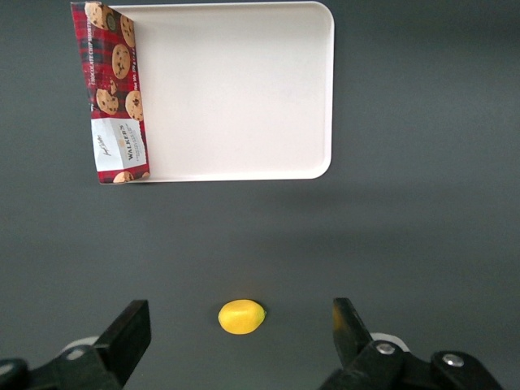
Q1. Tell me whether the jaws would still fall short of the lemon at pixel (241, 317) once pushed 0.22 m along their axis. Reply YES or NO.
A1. YES.

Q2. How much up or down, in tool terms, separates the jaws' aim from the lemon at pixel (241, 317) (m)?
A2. down 0.218

